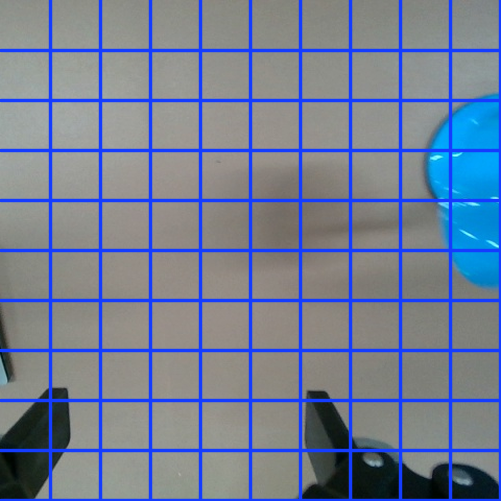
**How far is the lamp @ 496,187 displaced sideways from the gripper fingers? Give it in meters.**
right 0.177

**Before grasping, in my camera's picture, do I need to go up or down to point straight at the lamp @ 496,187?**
up

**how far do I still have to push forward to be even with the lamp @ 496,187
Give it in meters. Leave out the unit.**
0.083

